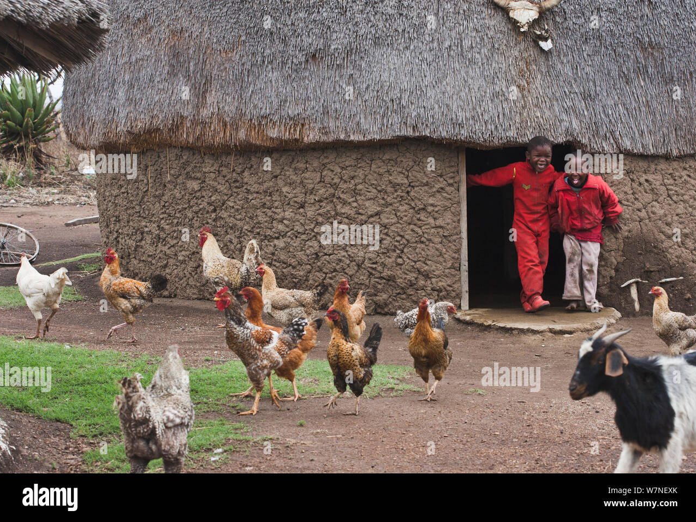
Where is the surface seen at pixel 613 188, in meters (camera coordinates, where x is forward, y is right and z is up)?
(8.56, 3.33, 0.91)

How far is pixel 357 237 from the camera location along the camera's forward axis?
8750mm

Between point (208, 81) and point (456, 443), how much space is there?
610cm

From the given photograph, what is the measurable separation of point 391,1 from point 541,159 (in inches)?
111

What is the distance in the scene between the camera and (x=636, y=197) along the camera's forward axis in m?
8.63

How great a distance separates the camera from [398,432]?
5.00 meters

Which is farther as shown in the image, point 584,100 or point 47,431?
point 584,100

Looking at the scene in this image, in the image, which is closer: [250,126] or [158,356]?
[158,356]

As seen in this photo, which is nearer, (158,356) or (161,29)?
(158,356)

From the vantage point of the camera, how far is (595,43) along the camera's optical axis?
862 cm

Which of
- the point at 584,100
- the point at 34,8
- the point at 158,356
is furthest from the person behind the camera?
the point at 584,100

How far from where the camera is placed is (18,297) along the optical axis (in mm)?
9497

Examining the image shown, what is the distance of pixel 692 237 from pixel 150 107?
23.9 feet

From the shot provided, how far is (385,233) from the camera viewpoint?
8686 mm

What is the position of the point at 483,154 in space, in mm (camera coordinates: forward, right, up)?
(13094, 2595, 2046)

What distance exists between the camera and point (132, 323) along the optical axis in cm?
767

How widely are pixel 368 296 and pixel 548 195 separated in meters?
2.63

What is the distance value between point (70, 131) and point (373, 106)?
461cm

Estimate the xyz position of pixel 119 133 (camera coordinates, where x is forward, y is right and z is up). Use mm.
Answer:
(9321, -3116, 1737)

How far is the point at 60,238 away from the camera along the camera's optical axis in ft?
45.9

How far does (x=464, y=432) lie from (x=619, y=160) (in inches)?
196

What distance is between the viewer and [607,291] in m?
8.74

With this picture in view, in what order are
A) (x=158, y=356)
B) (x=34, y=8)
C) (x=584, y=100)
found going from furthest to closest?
(x=584, y=100) → (x=158, y=356) → (x=34, y=8)
